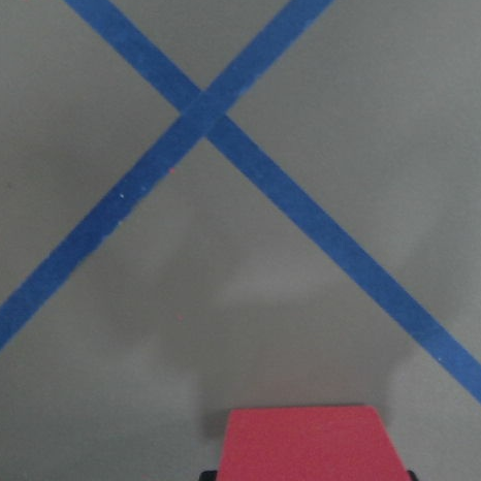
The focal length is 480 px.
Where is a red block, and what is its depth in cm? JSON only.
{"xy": [295, 444], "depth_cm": 14.6}
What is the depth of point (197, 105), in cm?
15.6
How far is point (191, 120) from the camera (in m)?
0.157
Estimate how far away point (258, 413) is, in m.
0.167
